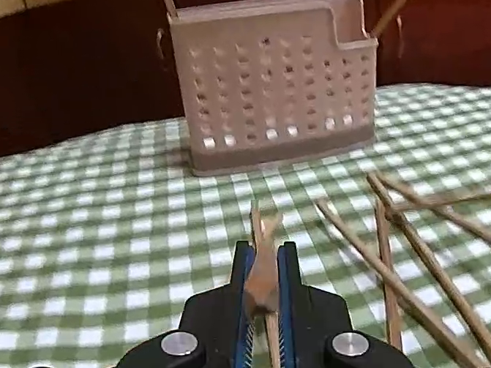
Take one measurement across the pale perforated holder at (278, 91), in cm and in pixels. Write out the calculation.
Real span: about 17.9 cm
Edges: (181, 95), (376, 62)
Span in the image = sqrt((376 - 181)^2 + (95 - 62)^2) = 198 px
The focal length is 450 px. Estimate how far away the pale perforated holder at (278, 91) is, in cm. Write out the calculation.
Depth = focal length * real span / span in the image = 450 * 17.9 / 198 = 40.7 cm
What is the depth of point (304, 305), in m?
0.09
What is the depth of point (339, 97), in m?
0.41
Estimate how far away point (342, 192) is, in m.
0.37
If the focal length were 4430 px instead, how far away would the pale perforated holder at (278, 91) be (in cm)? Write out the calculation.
Depth = focal length * real span / span in the image = 4430 * 17.9 / 198 = 400.5 cm
